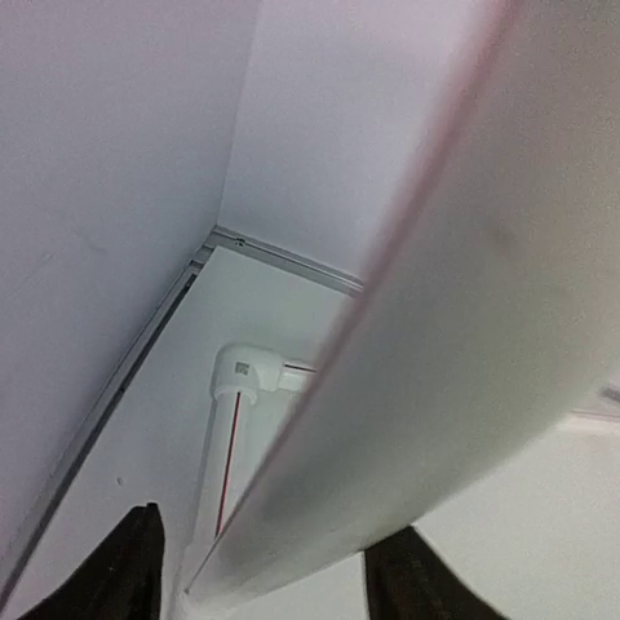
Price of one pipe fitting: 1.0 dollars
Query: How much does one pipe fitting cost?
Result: One pipe fitting costs 1.0 dollars.
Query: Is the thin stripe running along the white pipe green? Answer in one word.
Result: Red
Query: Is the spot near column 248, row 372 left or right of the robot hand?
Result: left
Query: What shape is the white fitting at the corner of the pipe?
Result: It is a bent elbow shape with rounded edges.
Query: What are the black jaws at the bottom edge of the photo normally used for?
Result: Gripping objects
